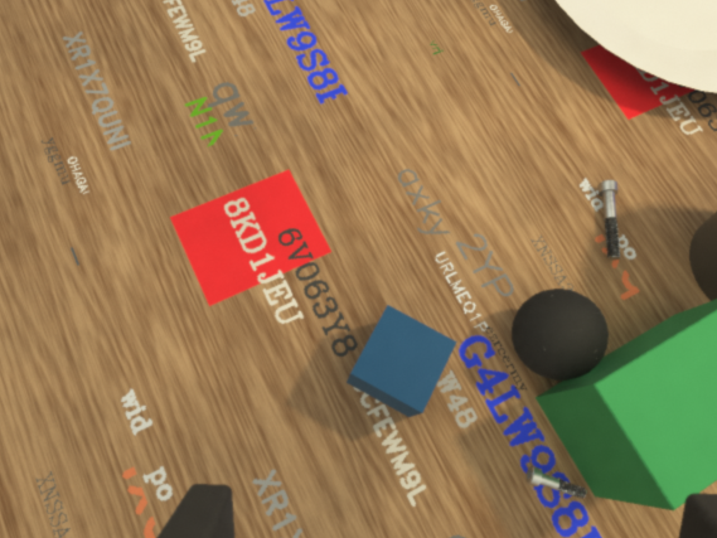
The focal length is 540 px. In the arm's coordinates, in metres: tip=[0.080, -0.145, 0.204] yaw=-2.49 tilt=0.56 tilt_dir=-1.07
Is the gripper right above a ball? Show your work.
Ball: at (560, 334)
Spot straight below the gripper: (391, 488)
Gap right in the picture ~ 0.063 m
Gap up in the picture ~ 0.061 m
Picture right, in the arm's axes = (cos(yaw), sin(yaw)) = (cos(-2.49), sin(-2.49)) = (-0.795, -0.606)
Picture up, in the arm's axes = (-sin(yaw), cos(yaw)) = (0.606, -0.795)
Move = gap right * picture right + gap up * picture up = 0.063 * (-0.795, -0.606) + 0.061 * (0.606, -0.795) = (-0.013, -0.087) m
New position = tip + move = (0.080, -0.145) + (-0.013, -0.087) = (0.067, -0.232) m
Distance to move = sqrt((-0.013)**2 + (-0.087)**2) = 0.088 m
Lined up (within 0.02 m)? 0.088 >= 0.02, so no
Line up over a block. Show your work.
Block: at (401, 362)
Spot straight below the gripper: (391, 488)
Gap right in the picture ~ -0.001 m
Gap up in the picture ~ 0.048 m
Picture right, in the arm's axes = (cos(yaw), sin(yaw)) = (cos(-2.49), sin(-2.49)) = (-0.795, -0.606)
Picture up, in the arm's axes = (-sin(yaw), cos(yaw)) = (0.606, -0.795)
Move = gap right * picture right + gap up * picture up = -0.001 * (-0.795, -0.606) + 0.048 * (0.606, -0.795) = (0.030, -0.038) m
New position = tip + move = (0.080, -0.145) + (0.030, -0.038) = (0.110, -0.183) m
Distance to move = sqrt(0.030**2 + (-0.038)**2) = 0.048 m
Already lined up (within 0.02 m)? 0.048 >= 0.02, so no
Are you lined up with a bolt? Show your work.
Bolt: at (553, 483)
Spot straight below the gripper: (391, 488)
Gap right in the picture ~ 0.069 m
Gap up in the picture ~ 0.003 m
Picture right, in the arm's axes = (cos(yaw), sin(yaw)) = (cos(-2.49), sin(-2.49)) = (-0.795, -0.606)
Picture up, in the arm's axes = (-sin(yaw), cos(yaw)) = (0.606, -0.795)
Move = gap right * picture right + gap up * picture up = 0.069 * (-0.795, -0.606) + 0.003 * (0.606, -0.795) = (-0.053, -0.044) m
New position = tip + move = (0.080, -0.145) + (-0.053, -0.044) = (0.027, -0.189) m
Distance to move = sqrt((-0.053)**2 + (-0.044)**2) = 0.069 m
Lined up (within 0.02 m)? 0.069 >= 0.02, so no
